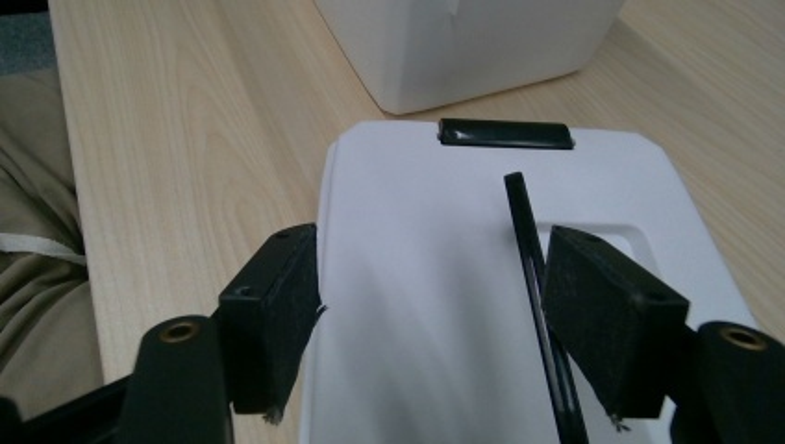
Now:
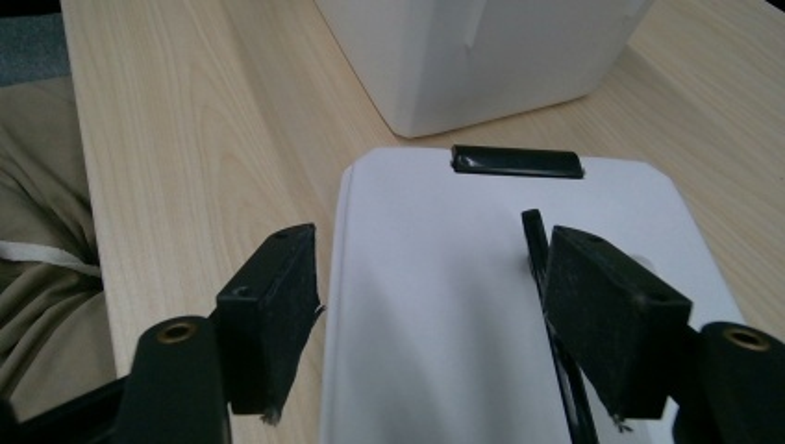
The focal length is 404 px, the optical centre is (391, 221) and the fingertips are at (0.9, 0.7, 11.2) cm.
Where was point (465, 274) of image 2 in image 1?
[449, 248]
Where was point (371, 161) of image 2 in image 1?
[356, 136]
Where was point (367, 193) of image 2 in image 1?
[351, 166]
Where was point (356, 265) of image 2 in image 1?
[339, 241]
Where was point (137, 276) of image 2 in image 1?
[121, 259]
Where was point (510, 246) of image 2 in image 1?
[495, 216]
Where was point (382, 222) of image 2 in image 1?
[366, 195]
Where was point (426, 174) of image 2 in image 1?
[412, 148]
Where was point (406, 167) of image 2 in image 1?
[391, 140]
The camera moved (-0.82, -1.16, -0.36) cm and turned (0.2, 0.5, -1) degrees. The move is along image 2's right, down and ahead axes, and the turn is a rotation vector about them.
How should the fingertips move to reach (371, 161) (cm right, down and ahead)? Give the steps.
In image 1: (356, 136)
Lens distortion: small
With the camera's turn undone = (356, 136) rotated by (-0.2, -0.5, 1) degrees = (354, 137)
Disparity in y = 137 - 161 = -24 px
Pixels from centre = 137 - 221 = -84 px
Depth = (focal length × move down - pixels from centre × move ahead) / disparity = (404 × (-1.16) - (-84) × (-0.36)) / (-24) = (-468.64 - 30.24) / (-24) = -498.88 / (-24) = 20.8 cm
Right of the camera = (x - centre x) × depth / focal length = (371 - 391) × 20.8 / 404 = -1.0 cm
Down from the camera = (y - centre y) × depth / focal length = (161 - 221) × 20.8 / 404 = -3.1 cm
Offset = (right, down, depth) - fingertips = (-1.0, -3.1, 20.8) - (0.9, 0.7, 11.2) = (-1.9, -3.8, 9.6) cm
Between the fingers? no
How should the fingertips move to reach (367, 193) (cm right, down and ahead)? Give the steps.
In image 1: (351, 166)
Lens distortion: small
With the camera's turn undone = (351, 166) rotated by (-0.2, -0.5, 1) degrees = (348, 167)
Disparity in y = 167 - 193 = -26 px
Pixels from centre = 167 - 221 = -54 px
Depth = (focal length × move down - pixels from centre × move ahead) / disparity = (404 × (-1.16) - (-54) × (-0.36)) / (-26) = (-468.64 - 19.44) / (-26) = -488.08 / (-26) = 18.8 cm
Right of the camera = (x - centre x) × depth / focal length = (367 - 391) × 18.8 / 404 = -1.1 cm
Down from the camera = (y - centre y) × depth / focal length = (193 - 221) × 18.8 / 404 = -1.3 cm
Offset = (right, down, depth) - fingertips = (-1.1, -1.3, 18.8) - (0.9, 0.7, 11.2) = (-2.0, -2.0, 7.6) cm
Between the fingers? no
